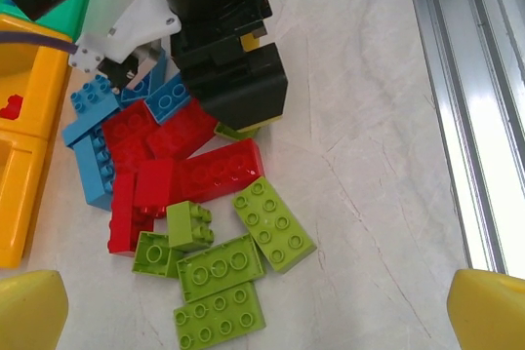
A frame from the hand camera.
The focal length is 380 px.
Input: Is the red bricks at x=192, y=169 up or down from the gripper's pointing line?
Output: Down.
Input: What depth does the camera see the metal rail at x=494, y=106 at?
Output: 0.269 m.
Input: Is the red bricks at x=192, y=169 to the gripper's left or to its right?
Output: Left.
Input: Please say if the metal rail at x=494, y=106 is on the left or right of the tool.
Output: Right.
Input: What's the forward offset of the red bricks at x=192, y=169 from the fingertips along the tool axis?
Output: 0.200 m.
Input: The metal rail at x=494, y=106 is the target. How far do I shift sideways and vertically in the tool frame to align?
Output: Right by 0.170 m, down by 0.020 m.
